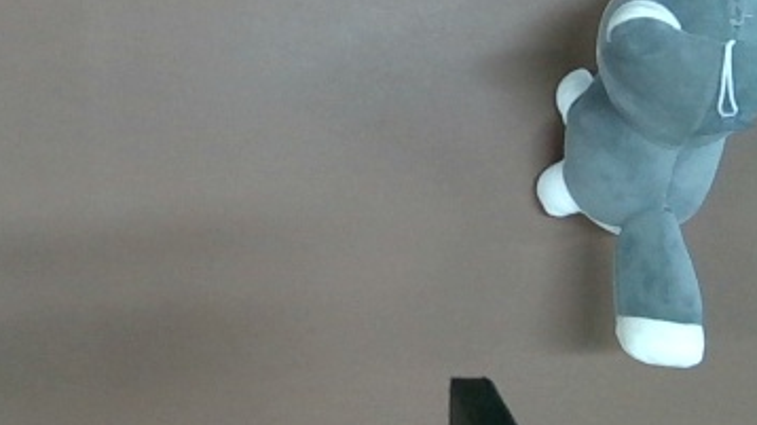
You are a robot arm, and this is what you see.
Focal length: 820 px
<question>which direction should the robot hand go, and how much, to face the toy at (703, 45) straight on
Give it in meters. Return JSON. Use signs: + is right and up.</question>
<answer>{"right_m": 0.272, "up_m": 0.053}</answer>
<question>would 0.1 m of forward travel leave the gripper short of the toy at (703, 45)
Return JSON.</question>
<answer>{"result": true}</answer>
